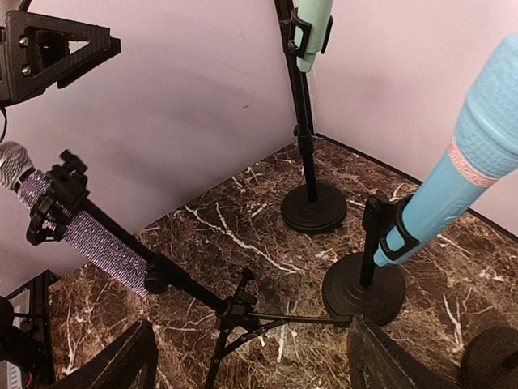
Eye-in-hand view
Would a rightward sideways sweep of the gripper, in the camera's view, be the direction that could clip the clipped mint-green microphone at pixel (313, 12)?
Yes.
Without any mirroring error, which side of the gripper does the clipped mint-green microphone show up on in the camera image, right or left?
Right.
